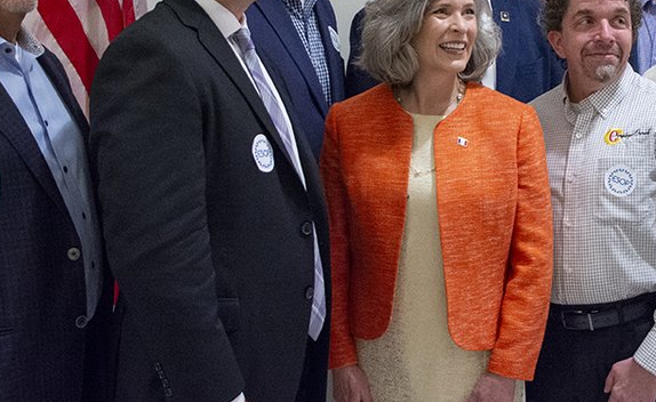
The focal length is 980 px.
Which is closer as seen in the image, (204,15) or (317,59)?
(204,15)

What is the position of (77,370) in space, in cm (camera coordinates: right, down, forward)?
(-46, 31, 188)

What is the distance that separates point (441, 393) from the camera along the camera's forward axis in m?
2.13

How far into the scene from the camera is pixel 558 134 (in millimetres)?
2275

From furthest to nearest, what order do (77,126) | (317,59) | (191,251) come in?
(317,59), (77,126), (191,251)

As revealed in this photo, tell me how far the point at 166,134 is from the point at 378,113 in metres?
0.64

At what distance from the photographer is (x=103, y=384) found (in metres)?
1.97

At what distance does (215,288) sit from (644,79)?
3.82ft

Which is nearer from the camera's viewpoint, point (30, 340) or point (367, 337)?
point (30, 340)

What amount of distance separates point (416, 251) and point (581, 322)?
419mm

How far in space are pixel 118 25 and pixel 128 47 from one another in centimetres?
98

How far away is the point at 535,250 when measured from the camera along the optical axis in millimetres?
2099

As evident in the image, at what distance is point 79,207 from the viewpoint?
6.26ft

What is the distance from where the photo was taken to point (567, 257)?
85.7 inches

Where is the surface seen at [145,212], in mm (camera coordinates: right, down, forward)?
(-295, 20, 1664)

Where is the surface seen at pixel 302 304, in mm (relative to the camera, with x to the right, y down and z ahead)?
(-46, 195, 1867)

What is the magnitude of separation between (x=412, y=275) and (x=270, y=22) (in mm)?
771

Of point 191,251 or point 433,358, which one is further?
point 433,358

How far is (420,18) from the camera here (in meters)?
2.09

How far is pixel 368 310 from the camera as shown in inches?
85.1

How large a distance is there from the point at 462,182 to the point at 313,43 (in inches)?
28.9

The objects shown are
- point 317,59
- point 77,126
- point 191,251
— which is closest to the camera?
point 191,251

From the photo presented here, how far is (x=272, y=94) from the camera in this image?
1972mm
